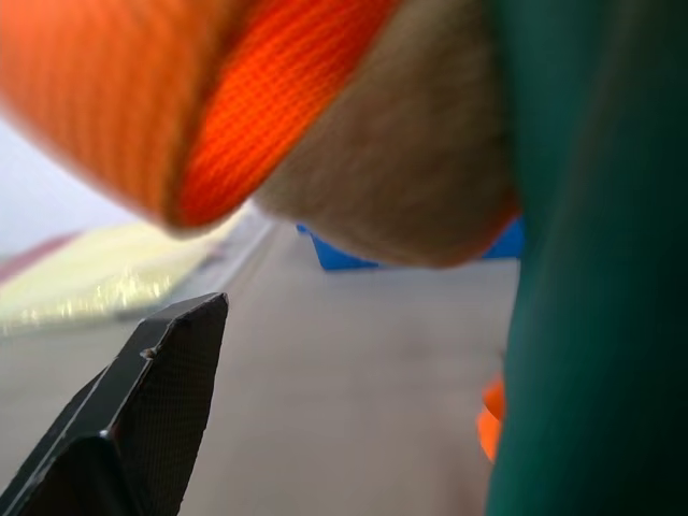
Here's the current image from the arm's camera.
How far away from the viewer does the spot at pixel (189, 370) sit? about 7.7 cm
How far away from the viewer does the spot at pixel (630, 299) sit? about 4.5 cm
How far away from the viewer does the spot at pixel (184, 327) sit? about 7.7 cm
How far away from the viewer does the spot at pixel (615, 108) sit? about 4.6 cm
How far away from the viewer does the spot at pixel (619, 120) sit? about 4.6 cm
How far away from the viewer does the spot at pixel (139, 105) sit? about 6.2 cm
